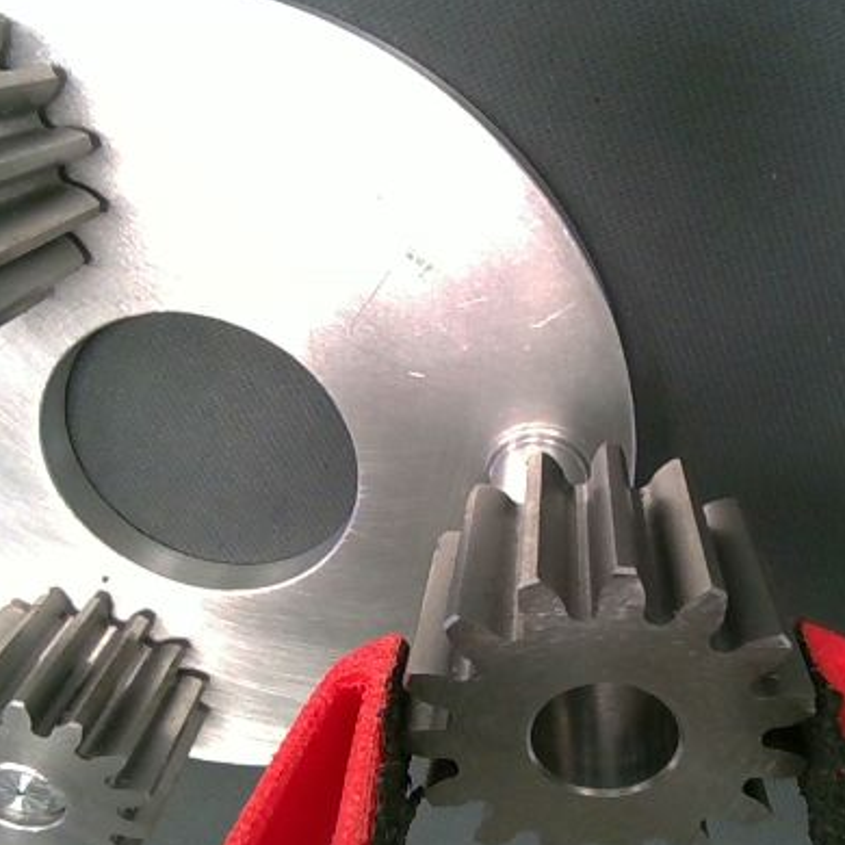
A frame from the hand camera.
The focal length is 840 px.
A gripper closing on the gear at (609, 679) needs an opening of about 4 centimetres.
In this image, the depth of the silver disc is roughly 11 centimetres.
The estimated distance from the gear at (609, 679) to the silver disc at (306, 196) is 7 centimetres.
